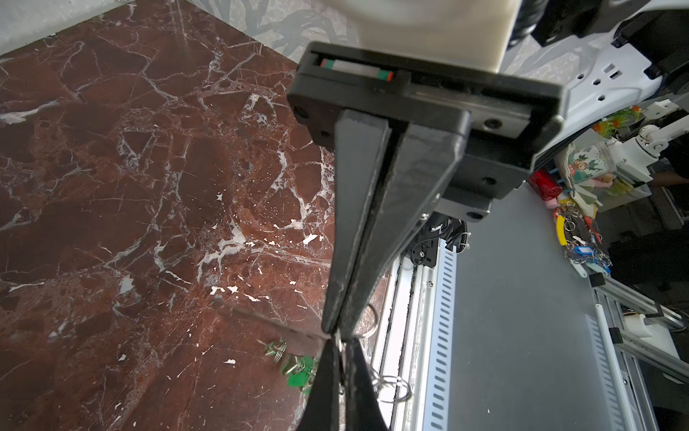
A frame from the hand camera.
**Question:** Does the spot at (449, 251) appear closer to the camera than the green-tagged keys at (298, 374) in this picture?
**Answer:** No.

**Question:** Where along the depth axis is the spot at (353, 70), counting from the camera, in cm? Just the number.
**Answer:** 9.6

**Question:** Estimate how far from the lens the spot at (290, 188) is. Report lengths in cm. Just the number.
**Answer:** 43.9

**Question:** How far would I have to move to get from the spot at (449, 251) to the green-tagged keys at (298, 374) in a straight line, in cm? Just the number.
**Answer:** 34.4

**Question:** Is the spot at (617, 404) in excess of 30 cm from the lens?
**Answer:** Yes.

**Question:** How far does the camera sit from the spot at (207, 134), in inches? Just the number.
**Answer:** 17.1

